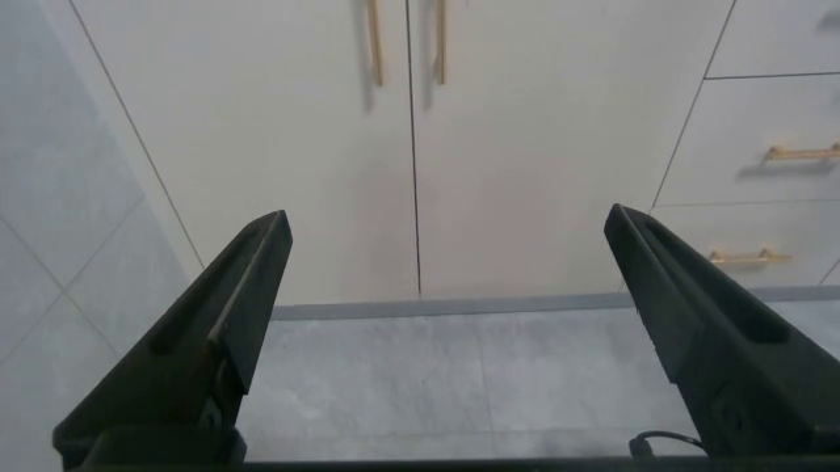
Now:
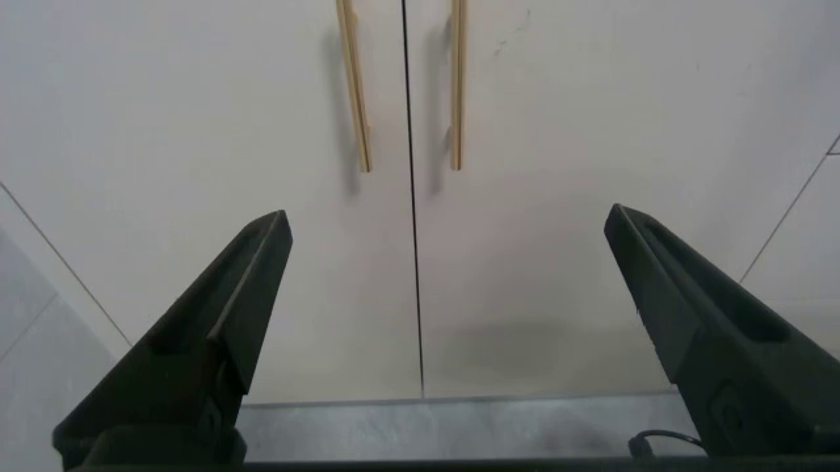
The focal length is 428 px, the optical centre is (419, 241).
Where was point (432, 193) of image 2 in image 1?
[425, 106]
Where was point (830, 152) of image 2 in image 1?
[705, 77]
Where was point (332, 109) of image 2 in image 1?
[357, 40]
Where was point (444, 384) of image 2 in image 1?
[436, 285]
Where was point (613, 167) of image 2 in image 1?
[552, 86]
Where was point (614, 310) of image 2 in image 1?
[566, 212]
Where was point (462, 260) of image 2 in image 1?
[448, 164]
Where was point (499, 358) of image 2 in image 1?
[479, 259]
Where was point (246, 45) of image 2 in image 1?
out of view
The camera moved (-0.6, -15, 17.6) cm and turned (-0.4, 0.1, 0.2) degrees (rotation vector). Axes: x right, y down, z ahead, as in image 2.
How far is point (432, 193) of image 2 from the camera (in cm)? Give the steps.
Match in image 1: (425, 106)
Lens distortion: small
Corrected for the turn = (425, 106) rotated by (0.4, -0.1, -0.2) degrees = (424, 103)
Parallax in y = 103 − 193 = -90 px
Pixels from centre = 103 − 241 = -138 px
Depth = (focal length × move down − pixels from centre × move ahead) ÷ parallax = (428 × (-15) − (-138) × 17.6) ÷ (-90) = (-6420 − (-2428.8)) ÷ (-90) = -3991.2 ÷ (-90) = 44.3 cm
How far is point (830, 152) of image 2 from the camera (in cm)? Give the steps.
Match in image 1: (705, 77)
Lens distortion: small
Corrected for the turn = (705, 77) rotated by (0.4, -0.1, -0.2) degrees = (704, 73)
Parallax in x = 704 − 830 = -126 px
Pixels from centre = 704 − 419 = 285 px
Depth = (focal length × move right − pixels from centre × move ahead) ÷ parallax = (428 × (-0.6) − 285 × 17.6) ÷ (-126) = (-256.8 − 5016) ÷ (-126) = -5272.8 ÷ (-126) = 41.8 cm
